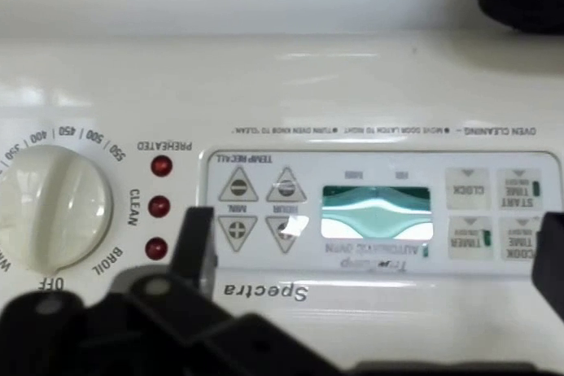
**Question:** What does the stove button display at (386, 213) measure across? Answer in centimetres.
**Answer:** About 2.2cm, judging by the image.

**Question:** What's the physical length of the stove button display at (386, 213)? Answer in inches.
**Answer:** 1.7in.

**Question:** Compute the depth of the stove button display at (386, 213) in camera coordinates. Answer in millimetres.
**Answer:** The stove button display at (386, 213) sits about 246mm away.

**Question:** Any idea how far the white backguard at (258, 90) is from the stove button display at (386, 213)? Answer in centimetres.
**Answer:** roughly 7.6cm

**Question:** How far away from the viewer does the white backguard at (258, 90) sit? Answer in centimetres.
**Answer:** 26.1cm, roughly.

